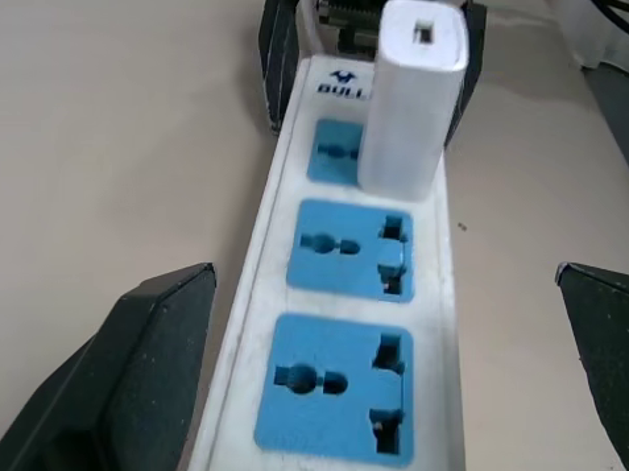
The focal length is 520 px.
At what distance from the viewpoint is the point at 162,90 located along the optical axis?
0.234m

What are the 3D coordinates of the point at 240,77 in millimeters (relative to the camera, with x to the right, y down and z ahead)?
(-35, -75, 250)

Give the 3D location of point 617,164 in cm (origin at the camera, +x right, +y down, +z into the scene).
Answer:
(13.6, -3.2, 22.6)

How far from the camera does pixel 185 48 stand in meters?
0.261

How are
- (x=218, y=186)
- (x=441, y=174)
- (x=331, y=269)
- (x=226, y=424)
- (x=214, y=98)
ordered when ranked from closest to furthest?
(x=226, y=424), (x=331, y=269), (x=441, y=174), (x=218, y=186), (x=214, y=98)

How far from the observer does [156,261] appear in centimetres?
17.2

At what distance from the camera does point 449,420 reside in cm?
11.1

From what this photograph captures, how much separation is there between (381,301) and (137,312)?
7.0 centimetres

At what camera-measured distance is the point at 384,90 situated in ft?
0.440

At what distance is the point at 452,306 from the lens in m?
0.132

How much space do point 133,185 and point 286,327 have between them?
10.1 centimetres

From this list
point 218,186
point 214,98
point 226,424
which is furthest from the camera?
point 214,98

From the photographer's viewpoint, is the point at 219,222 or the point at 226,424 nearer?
the point at 226,424

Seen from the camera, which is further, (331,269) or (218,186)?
(218,186)

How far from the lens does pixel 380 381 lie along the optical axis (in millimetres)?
115

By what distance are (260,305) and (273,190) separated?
0.137ft

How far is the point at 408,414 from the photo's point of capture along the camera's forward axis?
111mm

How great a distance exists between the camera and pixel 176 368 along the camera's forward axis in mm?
81

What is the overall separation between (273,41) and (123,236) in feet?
0.328

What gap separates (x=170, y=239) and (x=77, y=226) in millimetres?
31

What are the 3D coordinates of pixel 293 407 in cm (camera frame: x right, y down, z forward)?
(-0.4, 3.7, 11.1)

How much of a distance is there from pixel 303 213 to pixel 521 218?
96 mm

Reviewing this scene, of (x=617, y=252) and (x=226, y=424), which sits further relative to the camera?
(x=617, y=252)
